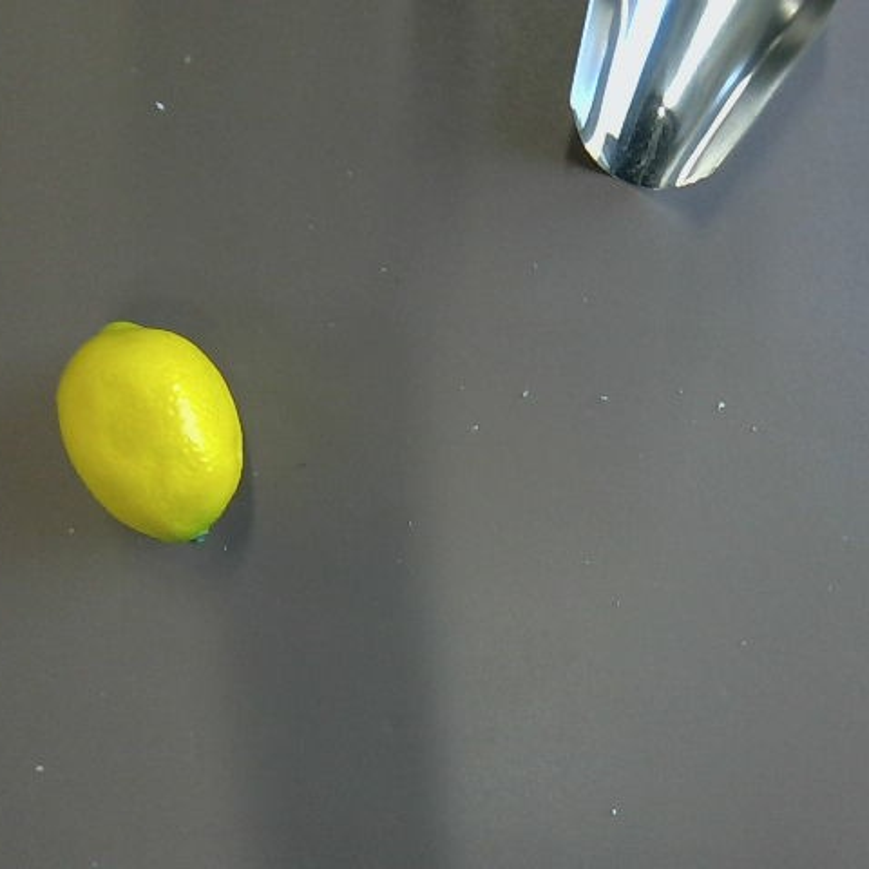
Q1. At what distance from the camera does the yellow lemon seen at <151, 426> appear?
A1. about 315 millimetres

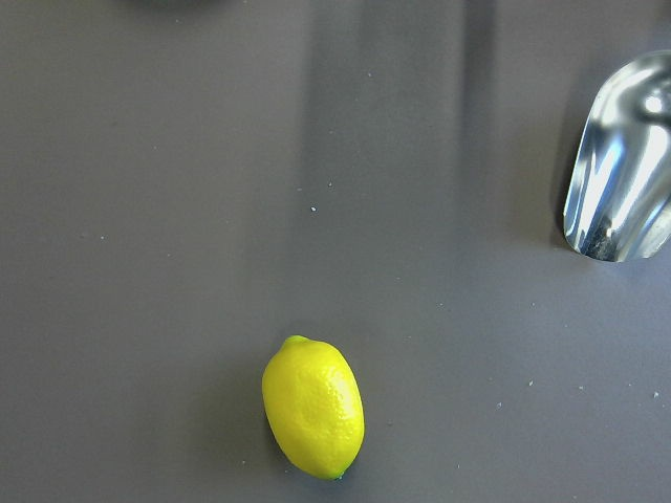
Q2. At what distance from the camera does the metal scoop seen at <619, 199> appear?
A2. about 342 millimetres

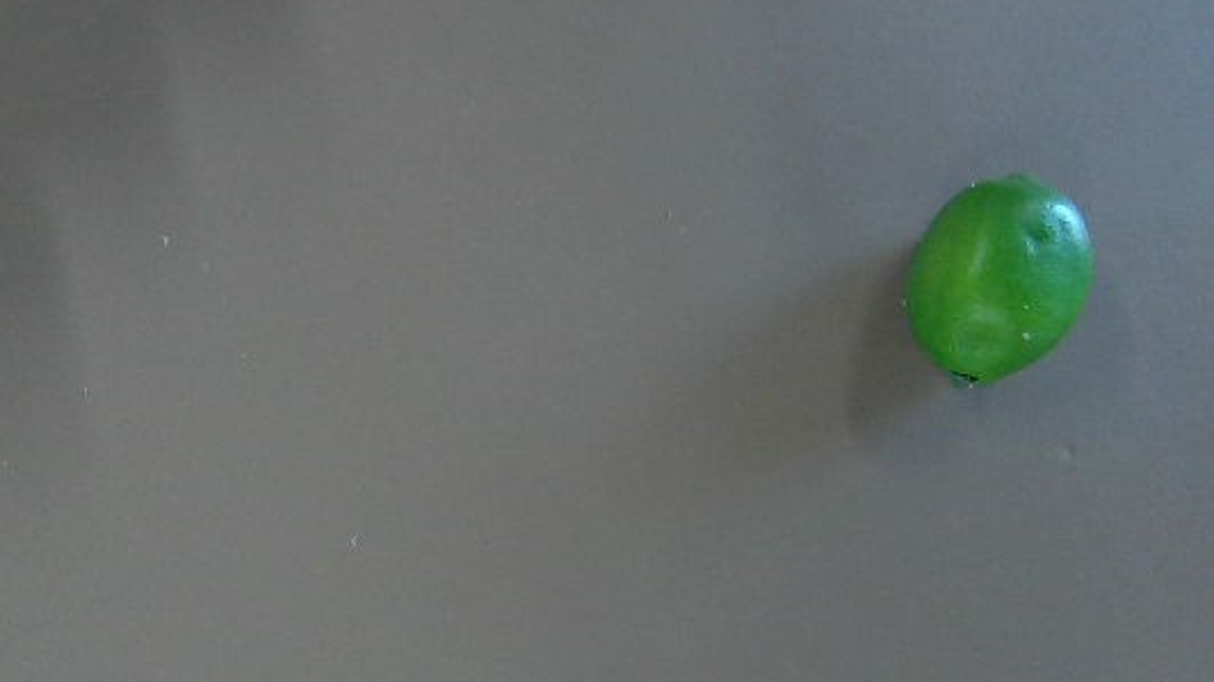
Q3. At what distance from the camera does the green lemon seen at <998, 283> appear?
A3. about 335 millimetres

